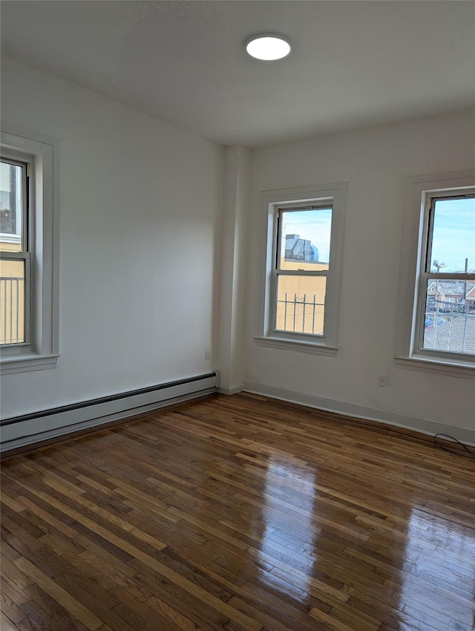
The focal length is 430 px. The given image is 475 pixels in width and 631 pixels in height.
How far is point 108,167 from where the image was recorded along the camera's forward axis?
3.61m

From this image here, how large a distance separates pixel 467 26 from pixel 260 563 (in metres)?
3.04

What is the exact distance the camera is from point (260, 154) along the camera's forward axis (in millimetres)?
4746

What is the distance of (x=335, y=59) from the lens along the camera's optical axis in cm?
276

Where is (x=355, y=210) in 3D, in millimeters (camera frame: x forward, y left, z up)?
(4148, -1153, 1023)

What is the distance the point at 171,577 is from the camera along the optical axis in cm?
189

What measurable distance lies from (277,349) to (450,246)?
2004mm

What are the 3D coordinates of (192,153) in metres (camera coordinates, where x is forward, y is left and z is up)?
(4.38, 0.46, 1.67)

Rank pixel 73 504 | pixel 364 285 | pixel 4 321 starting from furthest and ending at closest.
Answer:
pixel 364 285
pixel 4 321
pixel 73 504

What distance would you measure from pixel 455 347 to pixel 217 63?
2975mm

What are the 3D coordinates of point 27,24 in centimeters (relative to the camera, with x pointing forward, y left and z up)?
(251, 123, 171)

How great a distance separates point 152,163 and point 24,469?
2.77 metres

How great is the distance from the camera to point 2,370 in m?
3.03

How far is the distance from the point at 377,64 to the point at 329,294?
82.8 inches

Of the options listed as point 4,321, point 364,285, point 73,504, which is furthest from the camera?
point 364,285

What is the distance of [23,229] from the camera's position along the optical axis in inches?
126

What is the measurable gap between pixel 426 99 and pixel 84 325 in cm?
327

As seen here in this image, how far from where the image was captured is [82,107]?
133 inches

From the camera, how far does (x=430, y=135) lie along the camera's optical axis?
3.70 meters

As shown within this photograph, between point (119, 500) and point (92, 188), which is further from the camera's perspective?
point (92, 188)

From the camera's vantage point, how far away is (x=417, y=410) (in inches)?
152

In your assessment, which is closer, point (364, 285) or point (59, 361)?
point (59, 361)
